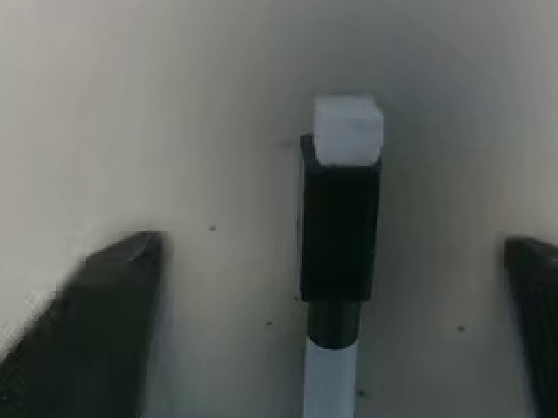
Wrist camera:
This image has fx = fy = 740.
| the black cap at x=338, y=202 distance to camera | 4.4in. |
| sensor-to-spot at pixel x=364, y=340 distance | 5.0in. |
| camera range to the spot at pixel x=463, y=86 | 4.3in. |
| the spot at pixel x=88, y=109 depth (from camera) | 4.2in. |
